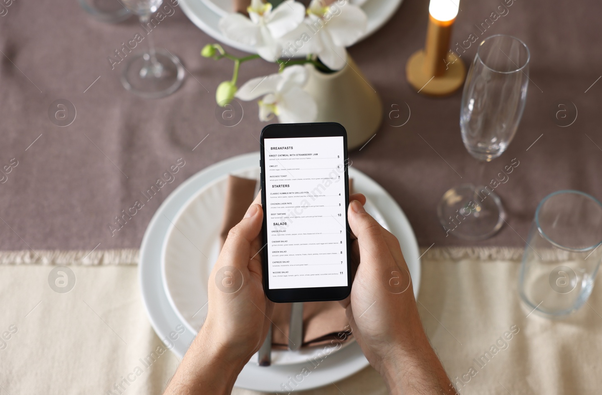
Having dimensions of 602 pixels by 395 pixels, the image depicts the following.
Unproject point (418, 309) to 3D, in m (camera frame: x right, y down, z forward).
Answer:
(0.15, 0.14, 0.64)

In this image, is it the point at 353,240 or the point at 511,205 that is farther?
the point at 511,205

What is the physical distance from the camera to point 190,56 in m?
0.88

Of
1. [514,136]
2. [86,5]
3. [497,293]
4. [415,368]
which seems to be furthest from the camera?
[86,5]

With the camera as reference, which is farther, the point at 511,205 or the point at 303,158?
the point at 511,205

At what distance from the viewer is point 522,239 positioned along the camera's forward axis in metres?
0.71

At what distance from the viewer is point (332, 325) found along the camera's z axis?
0.60 meters

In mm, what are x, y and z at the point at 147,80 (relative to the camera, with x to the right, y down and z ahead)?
(-262, -200, 869)

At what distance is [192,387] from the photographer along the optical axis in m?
0.53

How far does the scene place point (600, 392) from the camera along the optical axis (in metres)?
0.60

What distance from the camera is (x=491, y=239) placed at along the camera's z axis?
2.32 ft

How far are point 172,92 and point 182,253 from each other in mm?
320

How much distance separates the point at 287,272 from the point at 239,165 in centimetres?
23

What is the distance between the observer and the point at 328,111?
0.72 meters

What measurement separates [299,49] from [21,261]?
49 centimetres

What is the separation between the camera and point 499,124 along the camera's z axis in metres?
0.64

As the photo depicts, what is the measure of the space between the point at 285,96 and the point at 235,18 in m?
0.11

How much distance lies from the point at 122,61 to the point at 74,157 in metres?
0.20

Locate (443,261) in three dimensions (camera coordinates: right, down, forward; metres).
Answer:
(0.20, 0.09, 0.69)

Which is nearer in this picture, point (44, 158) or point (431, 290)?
point (431, 290)

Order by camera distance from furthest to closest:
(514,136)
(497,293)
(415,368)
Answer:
(514,136) > (497,293) > (415,368)

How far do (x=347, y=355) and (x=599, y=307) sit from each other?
339 mm

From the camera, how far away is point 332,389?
0.61 meters
